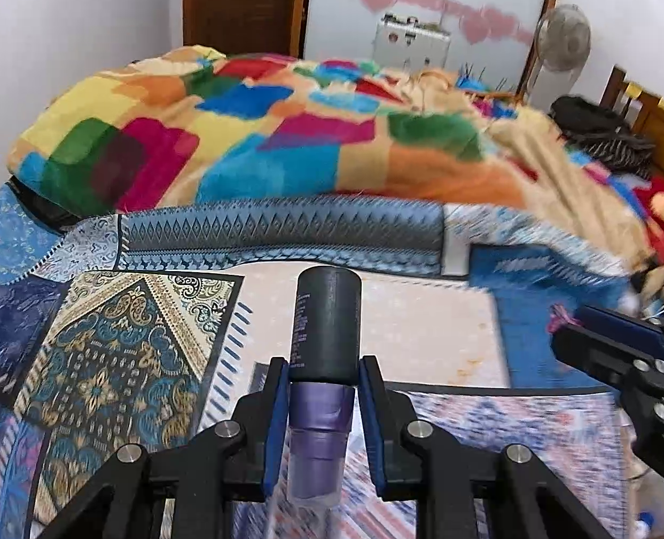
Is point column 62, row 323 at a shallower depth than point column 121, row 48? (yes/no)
Yes.
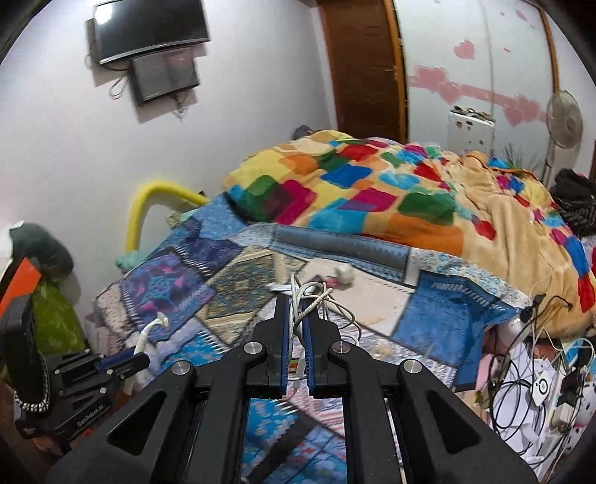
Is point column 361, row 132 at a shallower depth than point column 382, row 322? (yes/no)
No.
